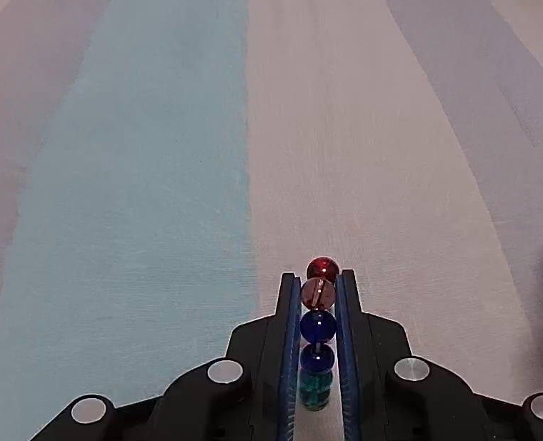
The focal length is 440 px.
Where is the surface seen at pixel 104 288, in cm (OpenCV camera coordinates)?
(-9.0, 3.7, 22.4)

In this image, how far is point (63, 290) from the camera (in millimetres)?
222

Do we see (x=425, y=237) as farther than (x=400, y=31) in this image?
No

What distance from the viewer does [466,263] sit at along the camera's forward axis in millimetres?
240

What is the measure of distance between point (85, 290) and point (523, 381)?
24.2 centimetres

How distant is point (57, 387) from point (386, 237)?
0.199 m

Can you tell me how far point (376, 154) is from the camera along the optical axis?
0.285 meters

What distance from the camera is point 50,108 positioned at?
0.996 feet

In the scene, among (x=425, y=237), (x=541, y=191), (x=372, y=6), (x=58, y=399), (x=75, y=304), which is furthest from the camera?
(x=372, y=6)

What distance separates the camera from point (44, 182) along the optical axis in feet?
0.862

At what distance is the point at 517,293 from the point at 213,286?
17.5cm

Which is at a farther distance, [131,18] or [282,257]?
[131,18]

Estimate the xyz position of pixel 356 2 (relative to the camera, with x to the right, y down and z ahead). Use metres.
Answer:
(0.085, -0.225, 0.409)

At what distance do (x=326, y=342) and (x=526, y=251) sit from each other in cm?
19.3

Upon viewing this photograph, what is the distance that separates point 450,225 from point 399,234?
0.035m

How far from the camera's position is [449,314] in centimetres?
22.3

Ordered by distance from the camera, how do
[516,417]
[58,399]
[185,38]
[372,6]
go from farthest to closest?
1. [372,6]
2. [185,38]
3. [58,399]
4. [516,417]

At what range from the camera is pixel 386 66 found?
13.53 inches

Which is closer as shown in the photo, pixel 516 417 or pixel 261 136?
pixel 516 417

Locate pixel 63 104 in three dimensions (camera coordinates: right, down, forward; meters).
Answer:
(-0.163, -0.085, 0.305)

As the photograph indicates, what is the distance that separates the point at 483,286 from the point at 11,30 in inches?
18.93

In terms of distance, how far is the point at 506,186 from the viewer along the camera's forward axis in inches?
10.68

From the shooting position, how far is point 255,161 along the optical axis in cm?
27.8
